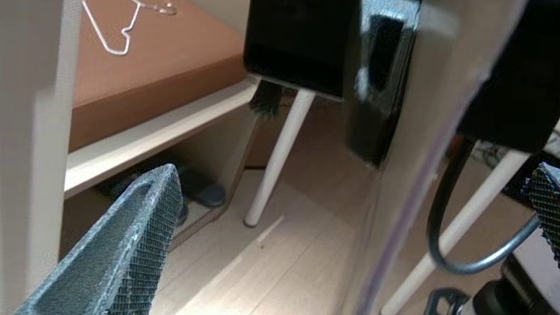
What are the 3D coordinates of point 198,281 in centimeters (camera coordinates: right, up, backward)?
(-19.7, -31.0, -117.2)

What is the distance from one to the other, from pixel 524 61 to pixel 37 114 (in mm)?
403

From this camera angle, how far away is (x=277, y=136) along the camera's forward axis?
143.2 cm

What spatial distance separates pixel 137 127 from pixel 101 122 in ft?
0.302

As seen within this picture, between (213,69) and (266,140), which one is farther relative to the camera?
(266,140)

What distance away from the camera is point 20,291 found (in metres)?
0.553

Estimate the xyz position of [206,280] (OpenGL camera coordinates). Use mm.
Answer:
(-179, -309, -1181)

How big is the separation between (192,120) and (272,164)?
1.197 feet

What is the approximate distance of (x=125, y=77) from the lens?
793 mm

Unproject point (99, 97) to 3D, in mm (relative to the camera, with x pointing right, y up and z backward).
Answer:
(-266, 87, -737)

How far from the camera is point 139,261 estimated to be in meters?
0.093

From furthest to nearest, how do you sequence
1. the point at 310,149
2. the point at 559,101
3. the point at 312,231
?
the point at 310,149
the point at 312,231
the point at 559,101

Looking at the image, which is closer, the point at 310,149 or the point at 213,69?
the point at 213,69

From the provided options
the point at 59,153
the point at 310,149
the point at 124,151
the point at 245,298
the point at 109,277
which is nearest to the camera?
the point at 109,277

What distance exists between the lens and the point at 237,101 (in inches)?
41.42

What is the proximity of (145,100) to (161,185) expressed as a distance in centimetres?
75.4

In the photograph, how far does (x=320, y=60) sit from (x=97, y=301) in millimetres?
124

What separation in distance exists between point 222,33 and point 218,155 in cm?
34.7

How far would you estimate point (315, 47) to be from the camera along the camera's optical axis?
0.574ft

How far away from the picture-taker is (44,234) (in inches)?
21.05

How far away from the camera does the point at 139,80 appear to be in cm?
80.4

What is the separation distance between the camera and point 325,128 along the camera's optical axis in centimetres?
198.0

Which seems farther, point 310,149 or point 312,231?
point 310,149
